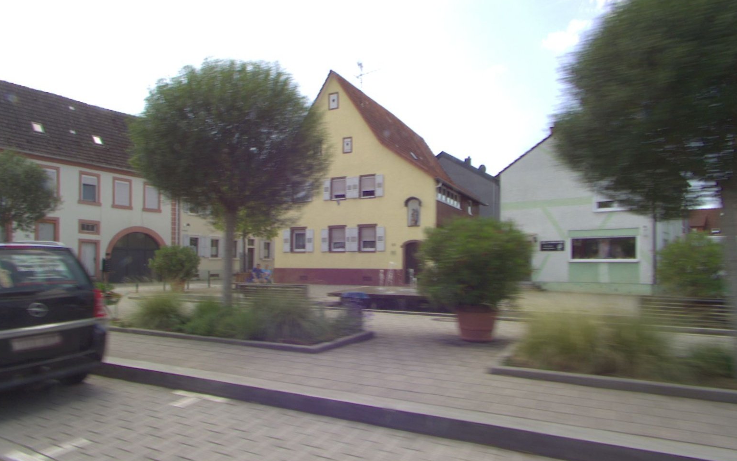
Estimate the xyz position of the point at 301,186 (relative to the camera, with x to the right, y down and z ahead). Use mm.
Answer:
(-1311, -818, 9159)

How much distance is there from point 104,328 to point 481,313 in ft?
17.9

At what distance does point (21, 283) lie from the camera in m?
4.19

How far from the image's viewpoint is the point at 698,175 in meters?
5.14

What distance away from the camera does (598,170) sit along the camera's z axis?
5532 mm

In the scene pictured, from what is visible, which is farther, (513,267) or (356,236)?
(356,236)

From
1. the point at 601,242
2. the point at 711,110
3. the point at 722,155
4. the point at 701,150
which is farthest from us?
the point at 601,242

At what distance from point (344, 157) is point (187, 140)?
71.3 feet

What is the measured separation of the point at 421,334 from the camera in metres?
8.65

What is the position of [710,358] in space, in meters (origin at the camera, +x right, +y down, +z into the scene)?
(3.81, 1.38, 5.44)

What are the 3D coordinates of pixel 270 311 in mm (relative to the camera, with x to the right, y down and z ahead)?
(-1567, 1250, 7406)

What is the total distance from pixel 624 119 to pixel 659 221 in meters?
1.55

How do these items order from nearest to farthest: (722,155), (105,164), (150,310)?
1. (722,155)
2. (150,310)
3. (105,164)

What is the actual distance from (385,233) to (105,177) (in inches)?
688

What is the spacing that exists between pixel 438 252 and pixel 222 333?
3733 millimetres

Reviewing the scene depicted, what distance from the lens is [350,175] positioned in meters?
28.6

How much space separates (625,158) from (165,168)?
625 centimetres

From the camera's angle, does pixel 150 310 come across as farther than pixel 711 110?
Yes

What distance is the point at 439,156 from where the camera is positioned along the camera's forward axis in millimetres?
43738

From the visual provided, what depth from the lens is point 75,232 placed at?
87.2 ft

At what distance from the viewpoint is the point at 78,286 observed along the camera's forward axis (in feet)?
15.2

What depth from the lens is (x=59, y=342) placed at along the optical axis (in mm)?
4397

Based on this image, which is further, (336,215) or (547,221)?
(336,215)
